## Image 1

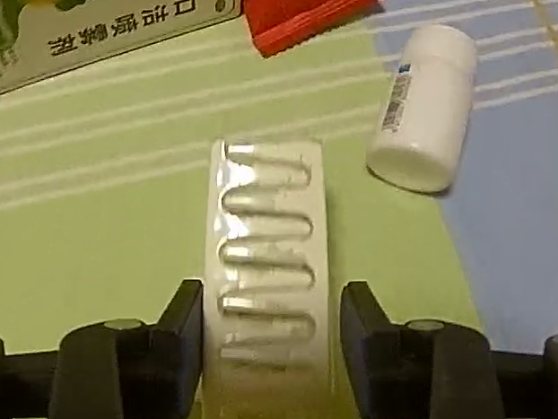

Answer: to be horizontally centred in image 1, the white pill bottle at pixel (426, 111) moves left.
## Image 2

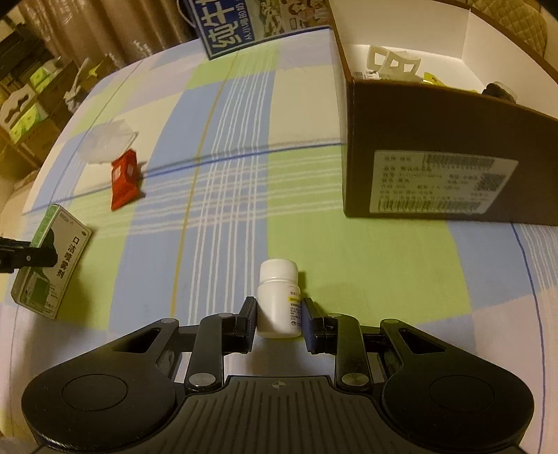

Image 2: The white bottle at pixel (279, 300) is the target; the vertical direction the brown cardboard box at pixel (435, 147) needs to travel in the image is down.
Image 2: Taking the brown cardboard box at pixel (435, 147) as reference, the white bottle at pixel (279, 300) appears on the left side in the photo.
